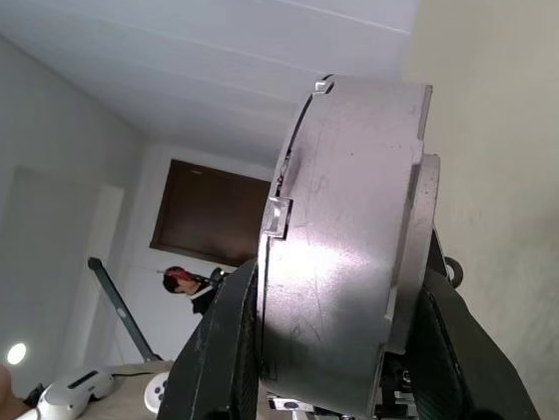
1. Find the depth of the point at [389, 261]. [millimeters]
68 millimeters.
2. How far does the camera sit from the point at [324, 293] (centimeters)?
7 centimeters.
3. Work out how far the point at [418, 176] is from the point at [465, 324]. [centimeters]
3 centimeters.
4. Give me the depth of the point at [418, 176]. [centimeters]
7 centimeters.
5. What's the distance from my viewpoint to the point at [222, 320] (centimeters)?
7 centimeters.
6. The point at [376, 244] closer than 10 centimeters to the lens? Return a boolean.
True
